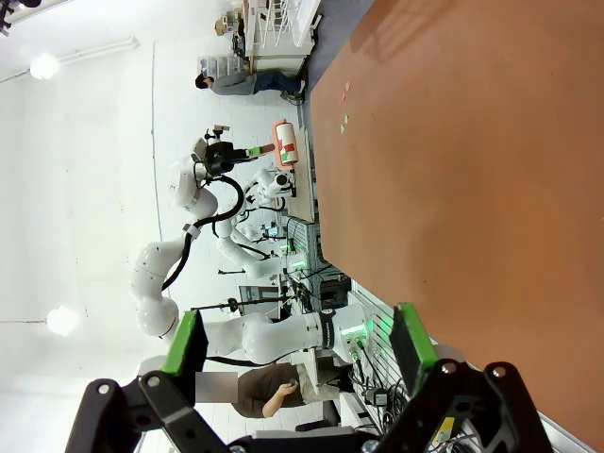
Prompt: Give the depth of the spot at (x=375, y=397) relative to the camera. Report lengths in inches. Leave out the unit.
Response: 35.0

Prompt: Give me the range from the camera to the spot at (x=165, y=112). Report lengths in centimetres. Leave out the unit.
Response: 391.4

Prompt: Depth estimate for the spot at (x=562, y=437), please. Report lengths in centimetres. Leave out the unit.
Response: 28.3

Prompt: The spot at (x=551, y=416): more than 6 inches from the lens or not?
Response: yes

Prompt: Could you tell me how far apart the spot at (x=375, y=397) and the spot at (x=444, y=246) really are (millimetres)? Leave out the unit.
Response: 616

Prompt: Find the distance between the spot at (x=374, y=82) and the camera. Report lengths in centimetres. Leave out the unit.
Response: 65.4

